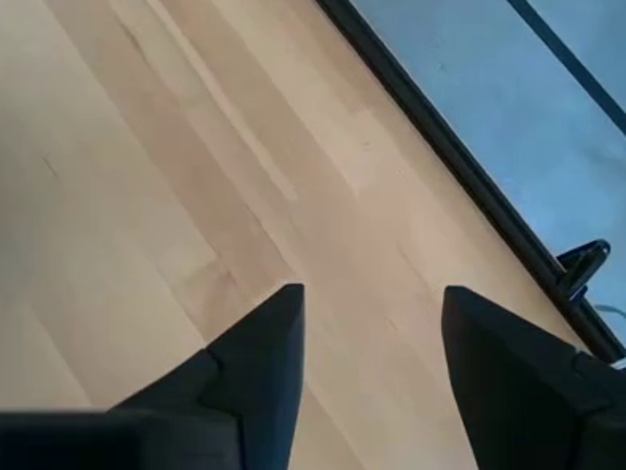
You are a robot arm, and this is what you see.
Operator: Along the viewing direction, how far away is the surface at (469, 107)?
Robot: ~1557 millimeters.
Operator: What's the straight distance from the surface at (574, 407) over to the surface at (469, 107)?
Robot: ~1614 millimeters.
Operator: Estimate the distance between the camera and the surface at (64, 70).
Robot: ~474 millimeters.
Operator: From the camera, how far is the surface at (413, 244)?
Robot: ~492 millimeters.
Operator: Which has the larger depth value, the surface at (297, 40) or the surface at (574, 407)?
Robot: The surface at (297, 40).
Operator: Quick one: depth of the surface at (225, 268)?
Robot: ~451 millimeters.
